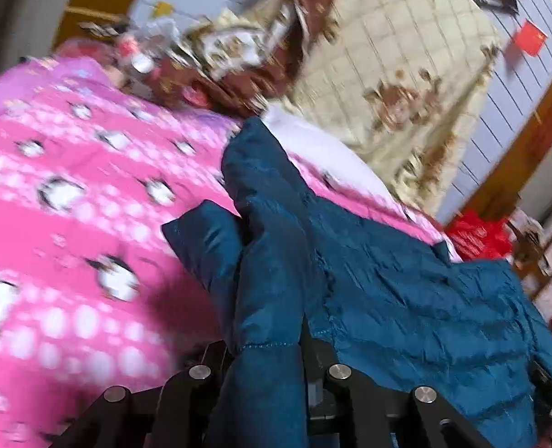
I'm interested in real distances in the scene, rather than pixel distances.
Pixel (89, 232) is how far from pixel (128, 40)? ~0.690 metres
Where along the depth axis is pixel (138, 414), counting from the camera? ~0.057 metres
Camera distance of pixel (89, 232)? ~0.203 metres
